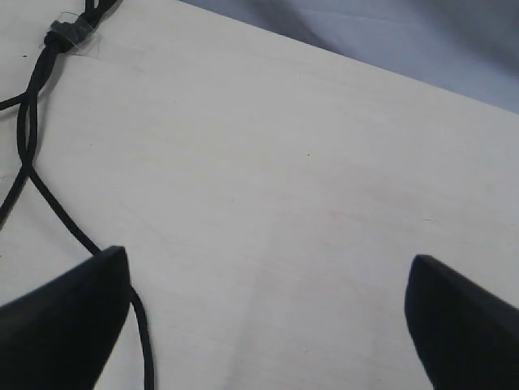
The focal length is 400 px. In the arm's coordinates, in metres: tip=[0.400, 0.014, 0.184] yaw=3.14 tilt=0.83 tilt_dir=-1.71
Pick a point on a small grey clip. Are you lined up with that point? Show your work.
Small grey clip: pixel (70, 30)
Where the gripper would land, going straight down: (213, 345)
Offset right in the picture ≈ -0.158 m
Offset up in the picture ≈ 0.287 m
Picture right, in the arm's axes = (cos(yaw), sin(yaw)) = (cos(3.14), sin(3.14)) = (-1.000, 0.002)
Picture up, in the arm's axes = (-sin(yaw), cos(yaw)) = (-0.002, -1.000)
Move = offset right × picture right + offset up × picture up = -0.158 × (-1.000, 0.002) + 0.287 × (-0.002, -1.000) = (0.157, -0.287) m
New position = tip + move = (0.400, 0.014) + (0.157, -0.287) = (0.557, -0.273) m
Distance to move = √(0.157² + (-0.287)²) = 0.327 m
Lined up (within 0.02 m)? 0.327 ≥ 0.02, so no
